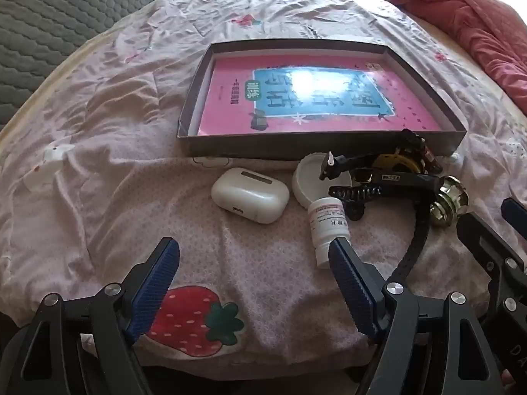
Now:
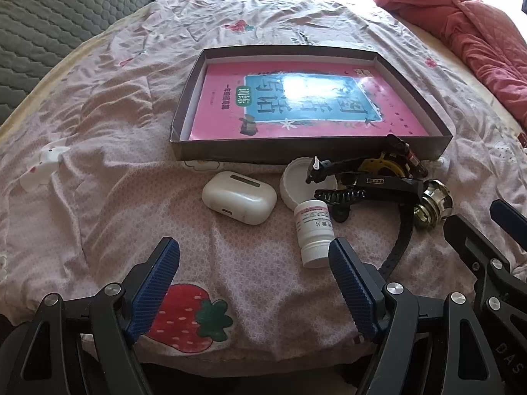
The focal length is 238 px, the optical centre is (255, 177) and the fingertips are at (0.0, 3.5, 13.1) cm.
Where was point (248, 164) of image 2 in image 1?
[259, 160]
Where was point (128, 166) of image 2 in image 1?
[134, 163]
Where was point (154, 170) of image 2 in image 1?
[161, 167]
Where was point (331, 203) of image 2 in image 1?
[346, 200]
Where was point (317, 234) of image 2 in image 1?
[332, 233]
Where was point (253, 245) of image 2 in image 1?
[264, 245]
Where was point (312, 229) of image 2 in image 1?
[327, 228]
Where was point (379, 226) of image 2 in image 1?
[394, 225]
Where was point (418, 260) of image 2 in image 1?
[434, 259]
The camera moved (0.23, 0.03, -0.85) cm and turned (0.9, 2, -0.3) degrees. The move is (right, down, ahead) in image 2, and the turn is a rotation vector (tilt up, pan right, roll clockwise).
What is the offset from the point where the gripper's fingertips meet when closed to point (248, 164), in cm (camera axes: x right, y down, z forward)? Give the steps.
Match in image 1: (259, 160)
Lens distortion: small
Corrected for the turn = (259, 160) rotated by (-0.9, -2, 0.3) degrees = (251, 164)
Parallax in x = 251 − 248 = 3 px, too small to triangulate
Estimated depth ≈ 21.3 cm
Right of the camera = (x − centre x) × depth ÷ focal length = (248 − 255) × 21.3 ÷ 238 = -0.6 cm
Down from the camera = (y − centre y) × depth ÷ focal length = (164 − 177) × 21.3 ÷ 238 = -1.2 cm
From the fingertips = (right, down, depth) − fingertips = (-0.6, -1.2, 21.3) − (0.0, 3.5, 13.1) = (-0.6, -4.7, 8.2) cm
Between the fingers? no
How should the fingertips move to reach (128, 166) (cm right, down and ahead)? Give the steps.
Match in image 1: (134, 163)
Lens distortion: too large to triangulate
Estimated depth ≈ 19.6 cm
Right of the camera ≈ -11.7 cm
Down from the camera ≈ -1.0 cm
From the fingertips = (right, down, depth) − fingertips = (-11.7, -1.0, 19.6) − (0.0, 3.5, 13.1) = (-11.7, -4.5, 6.5) cm
Between the fingers? no
